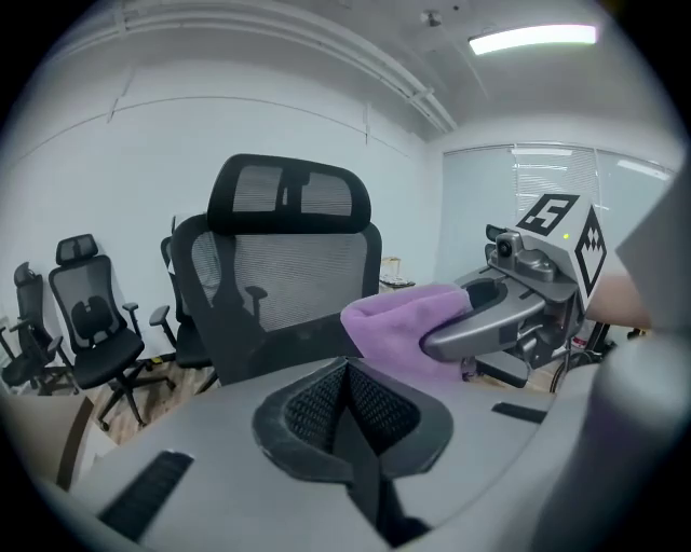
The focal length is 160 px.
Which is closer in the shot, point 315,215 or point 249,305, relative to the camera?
point 249,305

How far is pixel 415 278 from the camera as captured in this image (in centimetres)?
240.9

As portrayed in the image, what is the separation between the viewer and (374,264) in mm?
480

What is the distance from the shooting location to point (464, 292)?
0.12 m

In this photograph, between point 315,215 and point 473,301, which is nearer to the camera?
point 473,301

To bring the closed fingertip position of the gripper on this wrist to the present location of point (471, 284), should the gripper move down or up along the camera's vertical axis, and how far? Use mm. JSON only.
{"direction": "up", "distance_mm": 47}

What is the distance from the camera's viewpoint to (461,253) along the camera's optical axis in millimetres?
2064

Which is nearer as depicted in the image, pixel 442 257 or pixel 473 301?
pixel 473 301

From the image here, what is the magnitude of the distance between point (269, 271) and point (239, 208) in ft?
0.47

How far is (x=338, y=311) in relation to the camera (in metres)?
0.42

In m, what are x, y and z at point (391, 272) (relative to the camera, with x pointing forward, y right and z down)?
(2.035, 0.588, -0.077)

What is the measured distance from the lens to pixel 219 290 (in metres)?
0.28

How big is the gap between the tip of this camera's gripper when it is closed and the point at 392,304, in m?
0.05

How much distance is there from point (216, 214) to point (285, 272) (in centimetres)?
18.3

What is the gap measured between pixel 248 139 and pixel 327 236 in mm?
1296

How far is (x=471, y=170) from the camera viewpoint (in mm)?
1685

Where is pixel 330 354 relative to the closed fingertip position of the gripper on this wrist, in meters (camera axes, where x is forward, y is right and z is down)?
(0.291, -0.045, 0.144)

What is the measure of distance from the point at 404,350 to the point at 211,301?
346mm

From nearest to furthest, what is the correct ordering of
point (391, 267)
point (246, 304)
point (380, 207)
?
1. point (246, 304)
2. point (380, 207)
3. point (391, 267)

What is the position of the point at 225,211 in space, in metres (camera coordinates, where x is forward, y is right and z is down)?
(0.243, -0.216, -0.120)

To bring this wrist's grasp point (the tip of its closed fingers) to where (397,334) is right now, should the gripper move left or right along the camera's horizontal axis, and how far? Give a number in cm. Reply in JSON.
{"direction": "right", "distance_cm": 3.2}

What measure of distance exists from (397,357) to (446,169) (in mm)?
2900

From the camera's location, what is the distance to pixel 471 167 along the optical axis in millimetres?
1672

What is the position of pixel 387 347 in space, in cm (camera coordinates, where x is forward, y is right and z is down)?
(11.7, 3.2, 5.3)

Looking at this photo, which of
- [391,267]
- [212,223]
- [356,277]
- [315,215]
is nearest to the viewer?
[212,223]

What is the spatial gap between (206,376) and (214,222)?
4.192 feet

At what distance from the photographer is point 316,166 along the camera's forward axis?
0.34 metres
